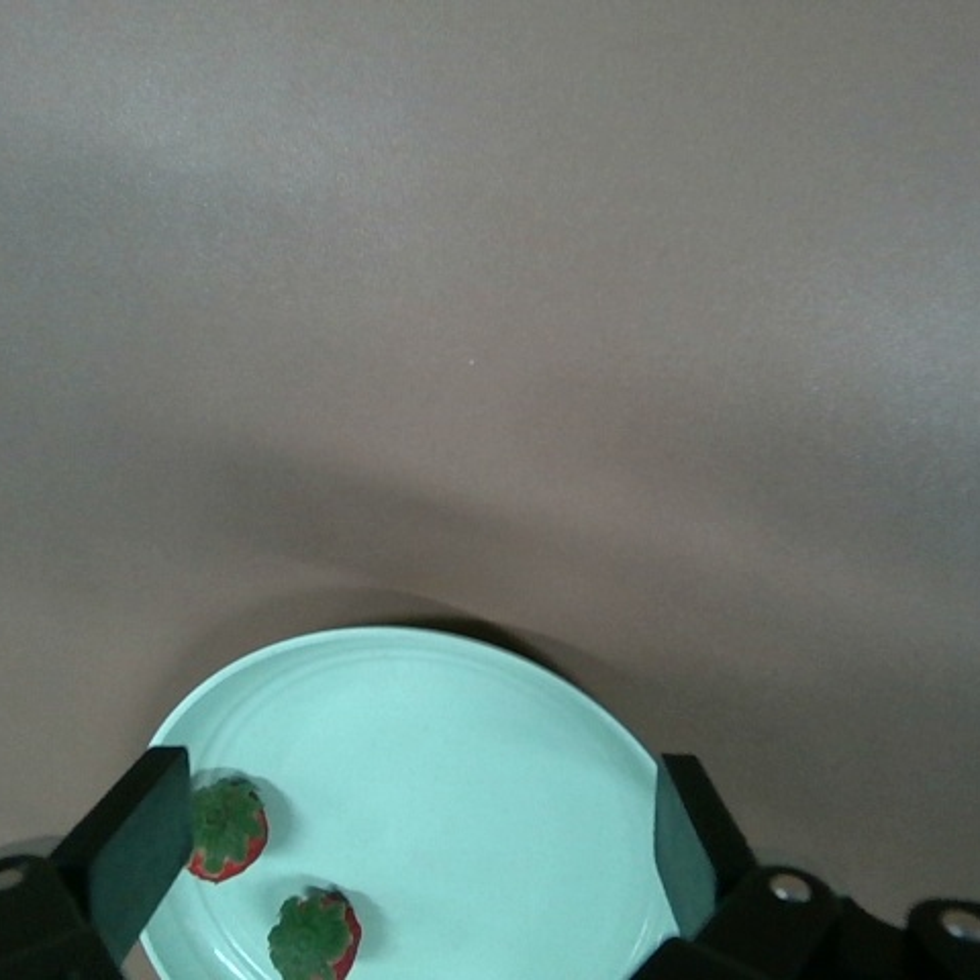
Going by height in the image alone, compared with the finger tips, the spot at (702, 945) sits lower.
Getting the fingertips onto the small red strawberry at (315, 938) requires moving 4.5 centimetres to the left, 9.9 centimetres down and 10.0 centimetres forward.
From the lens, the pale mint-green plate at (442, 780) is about 27.4 centimetres away.
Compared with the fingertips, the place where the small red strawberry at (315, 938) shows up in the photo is lower.
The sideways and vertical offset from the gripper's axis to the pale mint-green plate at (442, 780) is 0.1 centimetres to the left and 4.5 centimetres down.
